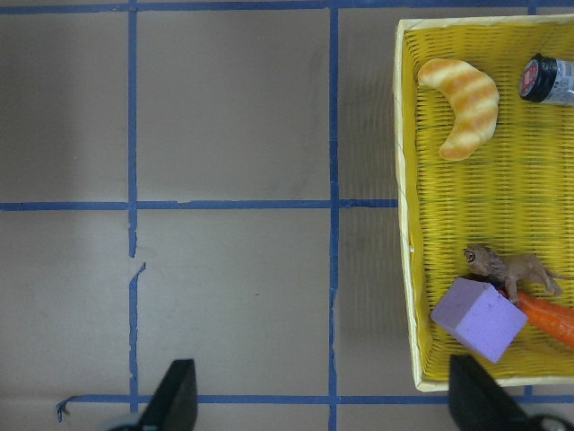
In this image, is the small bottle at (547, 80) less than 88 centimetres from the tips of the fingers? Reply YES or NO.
YES
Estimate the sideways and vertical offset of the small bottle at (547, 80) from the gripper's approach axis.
right: 25.9 centimetres, up: 17.2 centimetres
